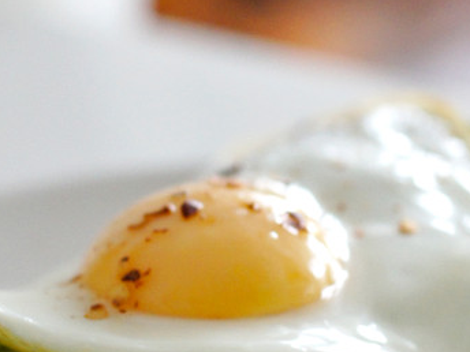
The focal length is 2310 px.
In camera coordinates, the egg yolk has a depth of 0.351 metres.
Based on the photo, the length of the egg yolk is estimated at 0.040 metres.
